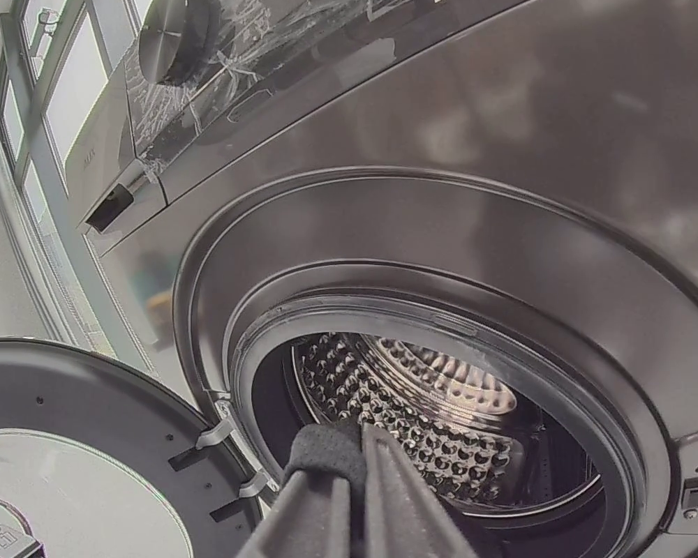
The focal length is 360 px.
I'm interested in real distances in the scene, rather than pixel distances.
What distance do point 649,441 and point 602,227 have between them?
0.402 ft

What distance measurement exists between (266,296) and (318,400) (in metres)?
0.219

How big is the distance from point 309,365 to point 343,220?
0.258 m

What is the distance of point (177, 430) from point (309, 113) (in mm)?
312

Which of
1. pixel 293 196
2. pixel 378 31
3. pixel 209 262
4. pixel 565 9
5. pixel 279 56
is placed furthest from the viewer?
pixel 209 262

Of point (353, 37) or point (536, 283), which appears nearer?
point (353, 37)

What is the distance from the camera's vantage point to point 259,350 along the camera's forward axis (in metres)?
0.259

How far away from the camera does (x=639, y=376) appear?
13.5cm

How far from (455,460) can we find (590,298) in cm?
47.5

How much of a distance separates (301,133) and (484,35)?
88mm

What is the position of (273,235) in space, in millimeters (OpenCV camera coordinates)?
(-43, -25, 205)

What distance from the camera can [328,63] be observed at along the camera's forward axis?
0.131 m

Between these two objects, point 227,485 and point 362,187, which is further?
point 227,485

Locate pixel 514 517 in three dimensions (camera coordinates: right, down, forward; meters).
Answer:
(0.164, 0.245, 0.316)

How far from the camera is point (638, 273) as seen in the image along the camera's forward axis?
114 millimetres

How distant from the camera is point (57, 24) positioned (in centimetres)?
126.0

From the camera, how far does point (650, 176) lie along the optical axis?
9.6 centimetres

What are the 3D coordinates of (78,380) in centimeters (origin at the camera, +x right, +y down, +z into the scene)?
(-24.4, 9.8, 28.1)

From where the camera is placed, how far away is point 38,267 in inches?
95.26

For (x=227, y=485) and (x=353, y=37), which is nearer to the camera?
(x=353, y=37)

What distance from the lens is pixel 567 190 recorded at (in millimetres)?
113

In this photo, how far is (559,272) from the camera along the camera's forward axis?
0.436ft

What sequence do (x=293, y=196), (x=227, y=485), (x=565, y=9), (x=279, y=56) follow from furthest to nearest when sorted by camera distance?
(x=227, y=485)
(x=293, y=196)
(x=279, y=56)
(x=565, y=9)
